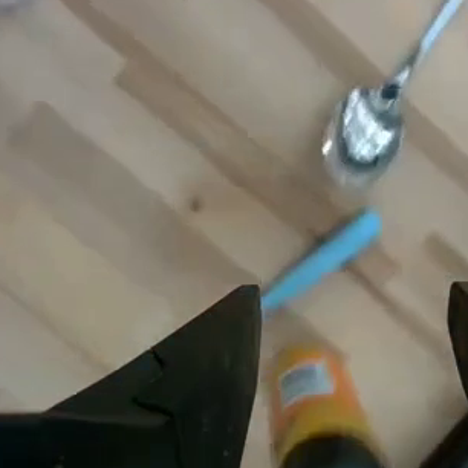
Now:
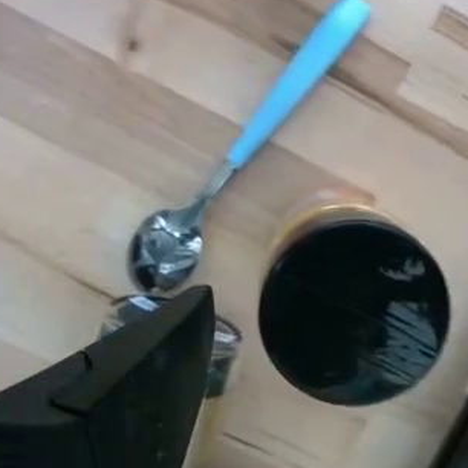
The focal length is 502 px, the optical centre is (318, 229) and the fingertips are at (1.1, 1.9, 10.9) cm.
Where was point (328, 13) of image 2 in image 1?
[353, 220]
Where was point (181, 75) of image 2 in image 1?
[228, 238]
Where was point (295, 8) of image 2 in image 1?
[329, 211]
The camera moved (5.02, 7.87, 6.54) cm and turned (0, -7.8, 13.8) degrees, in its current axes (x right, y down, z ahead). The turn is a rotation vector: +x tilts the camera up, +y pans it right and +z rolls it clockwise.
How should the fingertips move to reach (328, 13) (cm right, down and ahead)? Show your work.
Match in image 1: (353, 220)
Lens distortion: small
Corrected for the turn = (353, 220) rotated by (0, 7.8, -13.8) degrees = (419, 203)
Parallax in y = 203 - 13 = 190 px
Pixels from centre = 203 - 229 = -26 px
Depth = (focal length · move down - pixels from centre · move ahead) / parallax = (502 · 7.87 - (-26) · 6.54) / 190 = (3950.74 - (-170.04)) / 190 = 4120.78 / 190 = 21.7 cm
Right of the camera = (x - centre x) · depth / focal length = (328 - 318) · 21.7 / 502 = 0.4 cm
Down from the camera = (y - centre y) · depth / focal length = (13 - 229) · 21.7 / 502 = -9.3 cm
Offset = (right, down, depth) - fingertips = (0.4, -9.3, 21.7) - (1.1, 1.9, 10.9) = (-0.7, -11.2, 10.8) cm
Between the fingers? no
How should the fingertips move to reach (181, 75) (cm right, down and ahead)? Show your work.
Match in image 1: (228, 238)
Lens distortion: small
Corrected for the turn = (228, 238) rotated by (0, 7.8, -13.8) degrees = (301, 251)
Parallax in y = 251 - 75 = 176 px
Pixels from centre = 251 - 229 = 22 px
Depth = (focal length · move down - pixels from centre · move ahead) / parallax = (502 · 7.87 - 22 · 6.54) / 176 = (3950.74 - 143.88) / 176 = 3806.86 / 176 = 21.6 cm
Right of the camera = (x - centre x) · depth / focal length = (181 - 318) · 21.6 / 502 = -5.9 cm
Down from the camera = (y - centre y) · depth / focal length = (75 - 229) · 21.6 / 502 = -6.6 cm
Offset = (right, down, depth) - fingertips = (-5.9, -6.6, 21.6) - (1.1, 1.9, 10.9) = (-7.0, -8.5, 10.7) cm
Between the fingers? no
